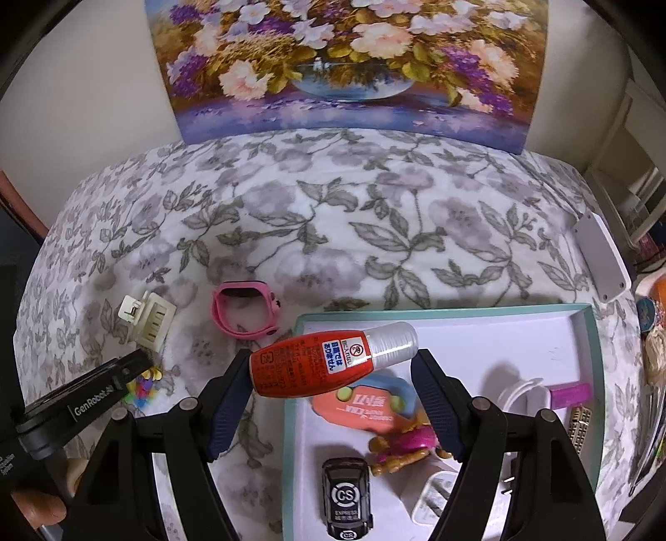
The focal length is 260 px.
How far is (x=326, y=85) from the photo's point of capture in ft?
0.90

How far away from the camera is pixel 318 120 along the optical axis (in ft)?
1.06

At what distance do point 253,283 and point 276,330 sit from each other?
0.144 ft

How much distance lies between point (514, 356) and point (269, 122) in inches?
17.15

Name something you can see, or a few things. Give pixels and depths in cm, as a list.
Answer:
- red bottle (328,360): 10.2 cm

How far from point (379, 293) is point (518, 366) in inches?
5.67

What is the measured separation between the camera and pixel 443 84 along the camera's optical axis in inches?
9.47

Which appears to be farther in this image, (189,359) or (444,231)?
(444,231)

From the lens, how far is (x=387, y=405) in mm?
153

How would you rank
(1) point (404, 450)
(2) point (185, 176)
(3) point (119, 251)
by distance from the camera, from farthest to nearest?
(2) point (185, 176) → (3) point (119, 251) → (1) point (404, 450)

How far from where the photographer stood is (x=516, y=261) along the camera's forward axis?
0.22m

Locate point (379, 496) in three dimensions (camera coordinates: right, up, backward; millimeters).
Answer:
(35, -157, -140)

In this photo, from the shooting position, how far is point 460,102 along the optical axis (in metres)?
0.26

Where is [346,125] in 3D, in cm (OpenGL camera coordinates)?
(2.1, 23.7, -32.4)

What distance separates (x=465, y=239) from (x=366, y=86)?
244 mm

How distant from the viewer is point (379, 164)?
11.11 inches

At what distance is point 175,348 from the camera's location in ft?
0.67

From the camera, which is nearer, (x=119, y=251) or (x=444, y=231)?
(x=444, y=231)
